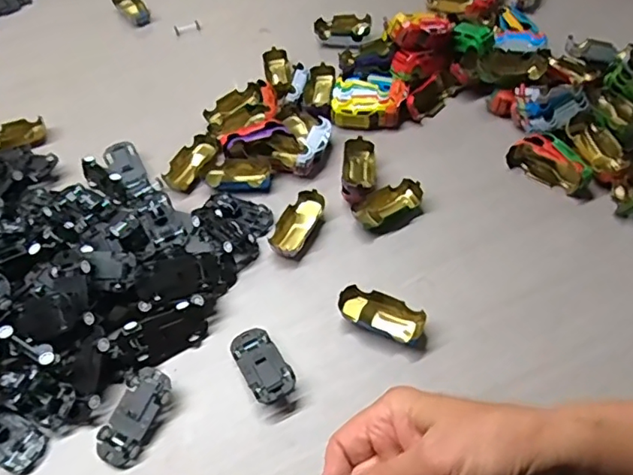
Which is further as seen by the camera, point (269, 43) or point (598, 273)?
point (269, 43)

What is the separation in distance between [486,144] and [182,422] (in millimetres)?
368

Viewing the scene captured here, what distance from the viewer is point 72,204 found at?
0.474 metres

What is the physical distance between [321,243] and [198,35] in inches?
14.04

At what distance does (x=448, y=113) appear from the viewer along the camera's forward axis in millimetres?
552

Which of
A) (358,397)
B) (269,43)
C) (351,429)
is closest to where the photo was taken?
(351,429)

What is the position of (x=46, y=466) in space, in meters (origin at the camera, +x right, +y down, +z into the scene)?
(-0.183, 0.155, 0.366)

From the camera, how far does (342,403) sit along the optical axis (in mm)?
380

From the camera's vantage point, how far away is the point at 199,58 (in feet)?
2.094

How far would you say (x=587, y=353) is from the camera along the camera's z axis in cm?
39.5

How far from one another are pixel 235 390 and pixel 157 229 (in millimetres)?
157

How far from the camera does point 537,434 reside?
26.5 centimetres

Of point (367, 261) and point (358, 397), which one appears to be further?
point (367, 261)

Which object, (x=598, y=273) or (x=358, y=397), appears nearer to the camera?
(x=358, y=397)

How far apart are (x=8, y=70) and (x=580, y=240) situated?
668mm

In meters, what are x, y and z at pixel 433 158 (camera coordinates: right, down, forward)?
(0.112, -0.076, 0.516)

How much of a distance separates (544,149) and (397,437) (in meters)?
0.301

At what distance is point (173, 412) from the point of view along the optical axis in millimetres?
384

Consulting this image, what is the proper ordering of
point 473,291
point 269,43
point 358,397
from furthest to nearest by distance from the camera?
point 269,43, point 473,291, point 358,397

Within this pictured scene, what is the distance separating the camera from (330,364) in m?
0.396

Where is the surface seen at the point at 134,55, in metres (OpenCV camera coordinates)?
(-0.223, -0.223, 0.663)

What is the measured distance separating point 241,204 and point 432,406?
264mm

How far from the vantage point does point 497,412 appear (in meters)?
0.278
